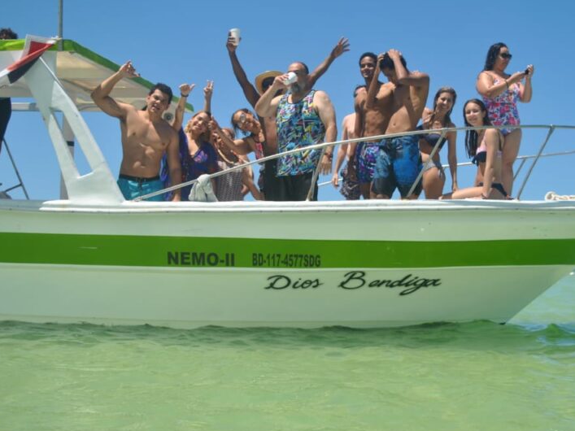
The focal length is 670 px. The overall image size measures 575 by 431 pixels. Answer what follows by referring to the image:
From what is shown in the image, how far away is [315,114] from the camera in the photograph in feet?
20.1

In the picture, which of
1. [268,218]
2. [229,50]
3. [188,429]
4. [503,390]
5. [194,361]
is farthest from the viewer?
[229,50]

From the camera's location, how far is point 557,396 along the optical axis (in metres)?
3.74

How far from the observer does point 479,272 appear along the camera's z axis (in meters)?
5.53

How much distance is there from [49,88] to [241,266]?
7.52 ft

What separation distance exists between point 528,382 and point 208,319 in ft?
9.19

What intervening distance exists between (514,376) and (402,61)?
288 cm

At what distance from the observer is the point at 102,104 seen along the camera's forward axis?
6060 mm

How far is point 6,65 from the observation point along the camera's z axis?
6150 mm

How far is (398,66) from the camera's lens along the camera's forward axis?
574cm

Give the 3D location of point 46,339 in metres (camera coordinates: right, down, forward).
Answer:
(-1.88, 0.97, 5.39)

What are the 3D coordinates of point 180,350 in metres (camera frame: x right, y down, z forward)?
(-0.79, 1.00, 5.04)

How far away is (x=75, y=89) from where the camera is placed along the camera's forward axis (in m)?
7.95

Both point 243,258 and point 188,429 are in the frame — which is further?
point 243,258

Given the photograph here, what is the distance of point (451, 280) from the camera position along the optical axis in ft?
18.3

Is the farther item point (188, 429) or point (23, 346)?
point (23, 346)

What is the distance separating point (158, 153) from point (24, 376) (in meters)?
2.64

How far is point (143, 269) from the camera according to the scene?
5702 millimetres

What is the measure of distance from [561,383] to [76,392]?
2859mm

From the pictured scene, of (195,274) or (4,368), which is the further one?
(195,274)

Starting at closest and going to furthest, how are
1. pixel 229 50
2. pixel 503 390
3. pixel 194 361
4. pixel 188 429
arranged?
pixel 188 429, pixel 503 390, pixel 194 361, pixel 229 50

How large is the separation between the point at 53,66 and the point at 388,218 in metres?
3.27

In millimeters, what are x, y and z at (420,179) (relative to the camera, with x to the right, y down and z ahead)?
(1092, -298, 5494)
